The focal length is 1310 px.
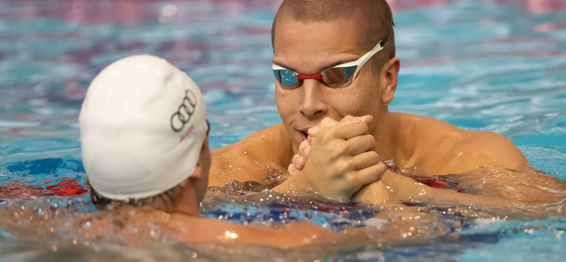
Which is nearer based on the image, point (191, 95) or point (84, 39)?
point (191, 95)

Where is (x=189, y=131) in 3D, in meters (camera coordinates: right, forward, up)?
(-0.37, 5.16, 0.00)

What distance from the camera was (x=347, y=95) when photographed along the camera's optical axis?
715 centimetres

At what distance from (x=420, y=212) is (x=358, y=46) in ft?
4.69

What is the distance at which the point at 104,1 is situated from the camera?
95.6 ft

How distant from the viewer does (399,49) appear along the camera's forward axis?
1969 centimetres

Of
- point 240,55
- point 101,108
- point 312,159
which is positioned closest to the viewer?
point 101,108

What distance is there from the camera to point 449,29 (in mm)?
21993

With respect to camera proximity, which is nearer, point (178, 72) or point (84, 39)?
point (178, 72)

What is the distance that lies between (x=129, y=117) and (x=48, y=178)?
4512 millimetres

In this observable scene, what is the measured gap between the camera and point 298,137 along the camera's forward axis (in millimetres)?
7371

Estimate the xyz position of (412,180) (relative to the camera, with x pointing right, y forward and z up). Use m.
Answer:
(0.66, 6.73, -0.25)

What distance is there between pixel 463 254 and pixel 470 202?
2.59 ft

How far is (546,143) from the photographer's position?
1104cm

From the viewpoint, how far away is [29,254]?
502cm

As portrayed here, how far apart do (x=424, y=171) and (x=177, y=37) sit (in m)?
14.5

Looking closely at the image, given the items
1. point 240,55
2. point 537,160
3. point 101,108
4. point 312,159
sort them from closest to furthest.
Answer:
point 101,108, point 312,159, point 537,160, point 240,55

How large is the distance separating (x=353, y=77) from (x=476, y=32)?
1453 cm

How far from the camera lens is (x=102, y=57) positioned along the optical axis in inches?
752

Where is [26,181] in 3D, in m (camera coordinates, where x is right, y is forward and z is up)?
(-1.68, 8.57, -0.33)

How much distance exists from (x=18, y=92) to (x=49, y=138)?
3.97m

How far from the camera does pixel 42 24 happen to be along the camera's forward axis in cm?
2403

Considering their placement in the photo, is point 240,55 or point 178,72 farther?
point 240,55
